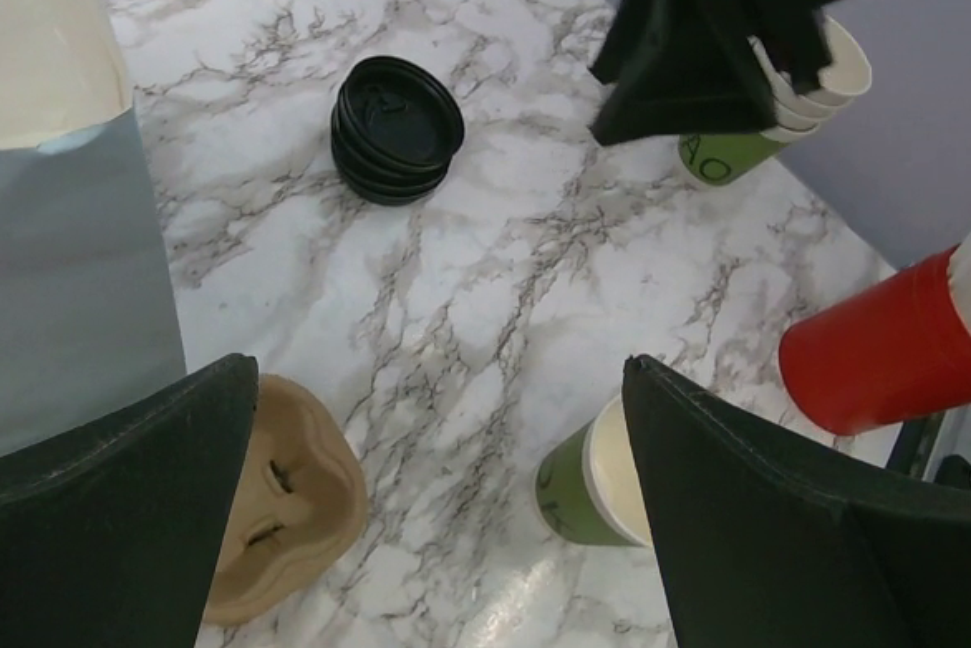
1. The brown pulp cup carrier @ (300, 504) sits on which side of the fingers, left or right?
Left
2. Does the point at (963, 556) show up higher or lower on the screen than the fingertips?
Lower
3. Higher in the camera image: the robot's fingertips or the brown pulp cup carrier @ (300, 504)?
The robot's fingertips
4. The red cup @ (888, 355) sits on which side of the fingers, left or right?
Right
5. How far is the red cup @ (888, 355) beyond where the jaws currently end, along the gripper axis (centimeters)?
~18.1 centimeters
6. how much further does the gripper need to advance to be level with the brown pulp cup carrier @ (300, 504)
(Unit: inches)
~2.2 inches
